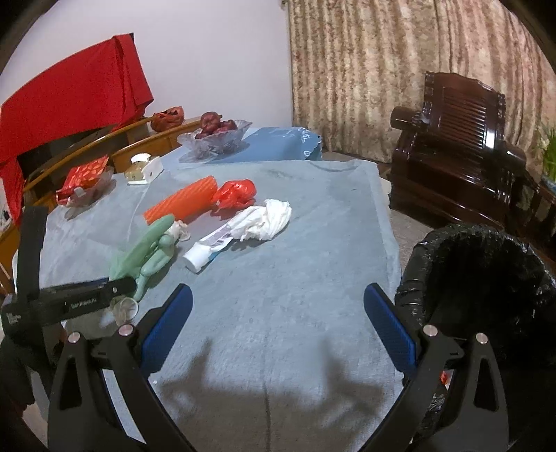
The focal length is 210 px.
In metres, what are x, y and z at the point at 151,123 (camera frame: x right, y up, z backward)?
(-0.879, 0.722, -1.149)

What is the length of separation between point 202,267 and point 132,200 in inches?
14.46

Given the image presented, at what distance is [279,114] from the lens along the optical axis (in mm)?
2193

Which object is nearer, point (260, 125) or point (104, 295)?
point (104, 295)

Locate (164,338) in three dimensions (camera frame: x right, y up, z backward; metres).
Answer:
(-0.048, -0.047, -0.072)

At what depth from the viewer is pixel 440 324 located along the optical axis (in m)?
0.287

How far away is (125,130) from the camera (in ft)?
2.997

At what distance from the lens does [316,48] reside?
1638 mm

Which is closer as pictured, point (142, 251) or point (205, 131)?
point (142, 251)

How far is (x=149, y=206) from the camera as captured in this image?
0.411 m

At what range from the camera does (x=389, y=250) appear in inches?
8.41

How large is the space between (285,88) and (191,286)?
250.9 centimetres

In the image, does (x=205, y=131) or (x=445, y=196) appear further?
(x=445, y=196)

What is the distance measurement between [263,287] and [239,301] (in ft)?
0.098

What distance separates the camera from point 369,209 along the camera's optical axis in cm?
27.8

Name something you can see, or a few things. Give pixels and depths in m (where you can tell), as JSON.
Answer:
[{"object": "tissue box", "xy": [144, 170], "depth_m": 0.522}, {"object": "glass fruit bowl", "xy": [215, 138]}, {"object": "dark wooden armchair", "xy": [462, 156]}, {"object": "black-lined trash bin", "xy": [487, 296]}, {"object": "red-wrapped packet", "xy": [84, 180]}]

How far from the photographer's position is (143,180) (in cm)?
53.3

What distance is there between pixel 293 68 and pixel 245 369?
8.848 ft
